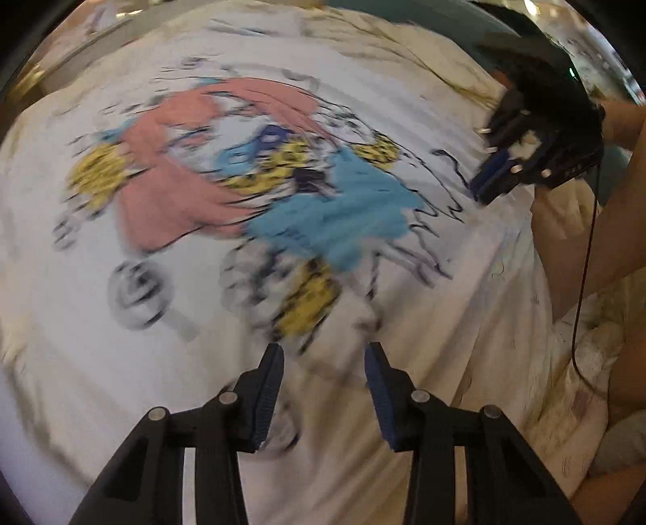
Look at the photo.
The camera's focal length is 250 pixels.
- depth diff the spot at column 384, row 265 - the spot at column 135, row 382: 2.2 inches
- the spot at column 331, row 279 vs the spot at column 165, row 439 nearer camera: the spot at column 165, row 439
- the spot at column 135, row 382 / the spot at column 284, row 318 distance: 3.9 inches
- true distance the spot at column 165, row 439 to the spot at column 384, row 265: 5.9 inches
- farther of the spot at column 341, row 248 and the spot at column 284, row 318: the spot at column 341, row 248
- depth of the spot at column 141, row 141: 5.9 inches
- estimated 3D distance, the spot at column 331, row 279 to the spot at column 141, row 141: 8.2 inches
